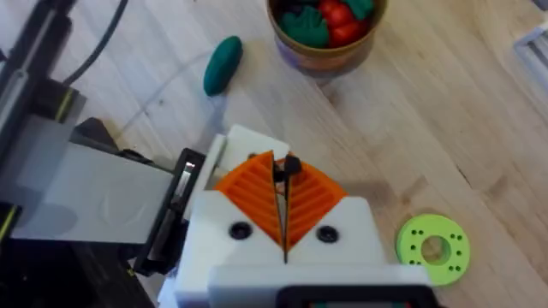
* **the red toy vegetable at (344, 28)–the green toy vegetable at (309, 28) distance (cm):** 4.5
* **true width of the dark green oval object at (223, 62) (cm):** 3.8
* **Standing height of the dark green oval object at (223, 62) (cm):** 3.1
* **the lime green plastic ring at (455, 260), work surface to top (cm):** 2.0
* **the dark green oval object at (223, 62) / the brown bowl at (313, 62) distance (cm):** 12.2
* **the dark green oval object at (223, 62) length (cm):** 8.9
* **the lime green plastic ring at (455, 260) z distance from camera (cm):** 39.5
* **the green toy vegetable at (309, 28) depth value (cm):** 38.8
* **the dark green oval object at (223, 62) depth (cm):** 42.3
